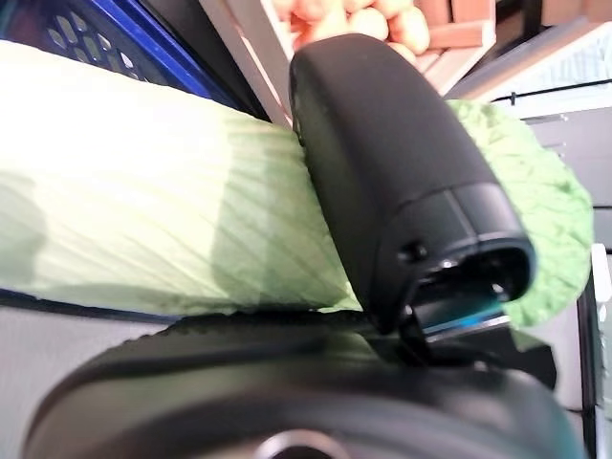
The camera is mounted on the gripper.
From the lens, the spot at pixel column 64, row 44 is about 335 mm away.
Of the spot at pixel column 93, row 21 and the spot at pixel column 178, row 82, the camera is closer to the spot at pixel column 93, row 21.
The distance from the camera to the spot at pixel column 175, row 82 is 373 mm.
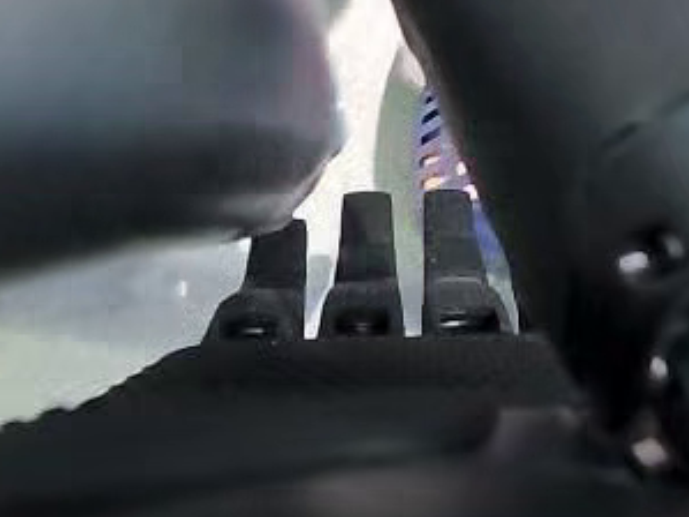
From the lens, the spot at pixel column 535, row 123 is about 56 mm away.
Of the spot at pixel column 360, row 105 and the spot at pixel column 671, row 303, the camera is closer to the spot at pixel column 671, row 303.
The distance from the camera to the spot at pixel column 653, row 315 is 53 mm.
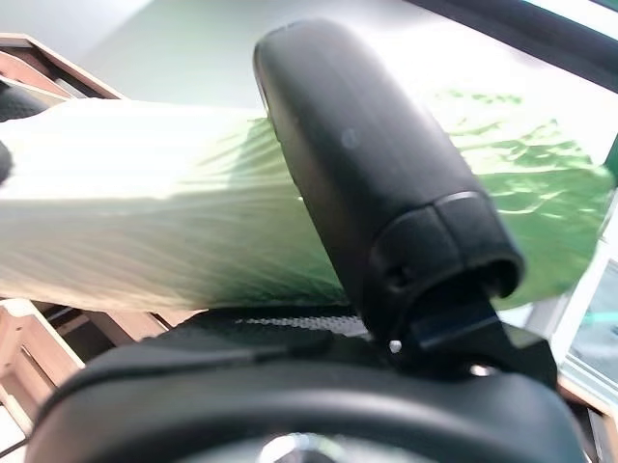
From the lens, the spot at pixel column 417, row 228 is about 54 mm away.
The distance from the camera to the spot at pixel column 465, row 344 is 56 mm.
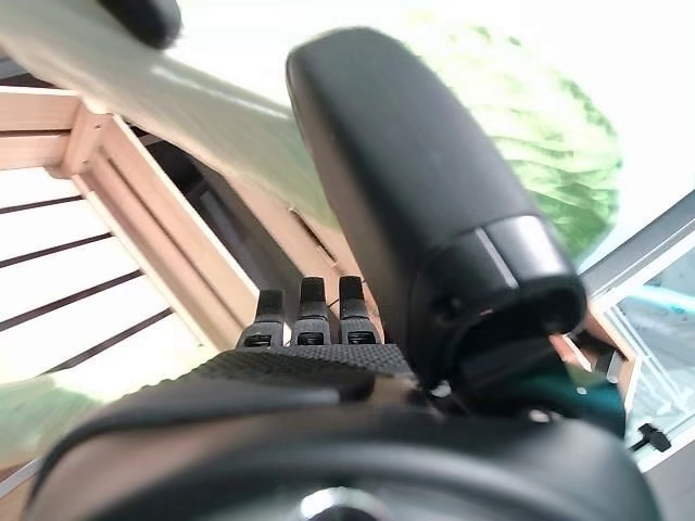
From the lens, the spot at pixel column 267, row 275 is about 450 mm away.
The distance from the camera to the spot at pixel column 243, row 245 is 455 mm.
